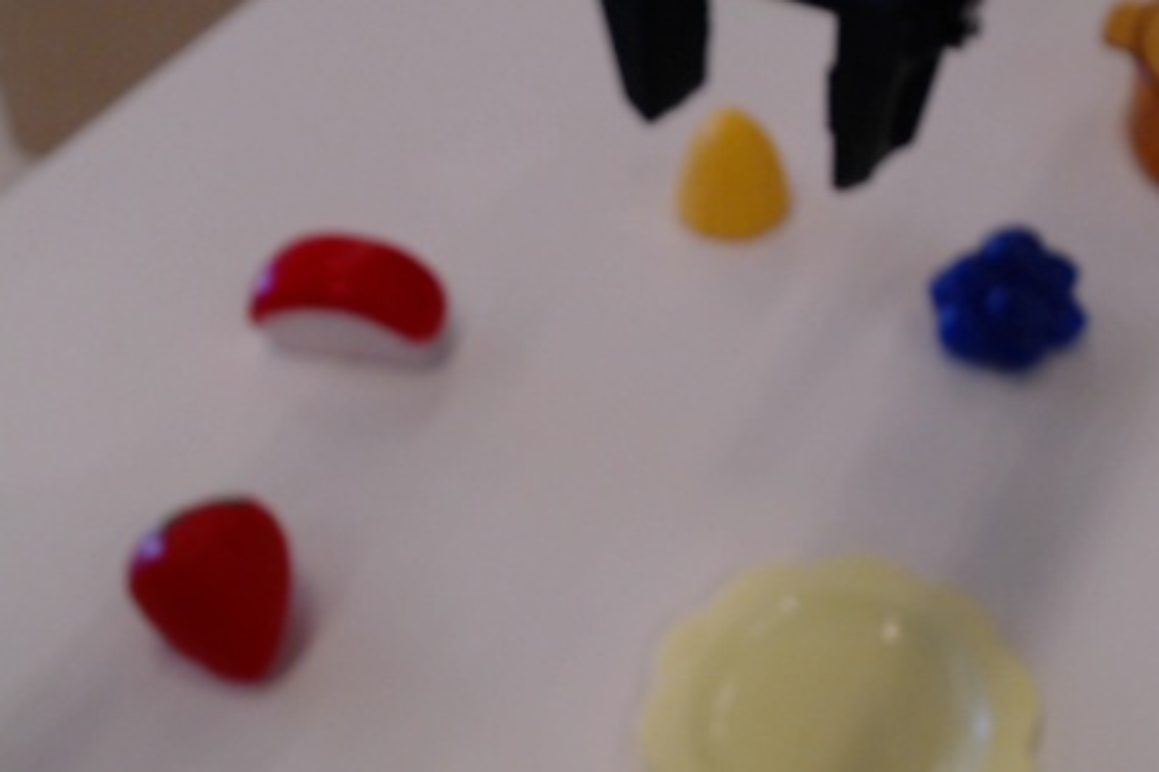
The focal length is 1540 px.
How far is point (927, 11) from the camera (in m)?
0.32
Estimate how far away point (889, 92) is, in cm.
32.9
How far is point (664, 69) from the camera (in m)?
0.37
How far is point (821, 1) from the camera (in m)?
0.34
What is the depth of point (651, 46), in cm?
36.6
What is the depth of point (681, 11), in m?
0.37
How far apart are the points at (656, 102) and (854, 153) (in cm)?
5.9
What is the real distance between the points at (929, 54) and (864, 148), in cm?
2.7
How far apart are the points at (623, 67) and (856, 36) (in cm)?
6.9
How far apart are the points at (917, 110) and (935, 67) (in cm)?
1.2
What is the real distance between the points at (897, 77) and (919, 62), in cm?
2.4
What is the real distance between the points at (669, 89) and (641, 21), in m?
0.03
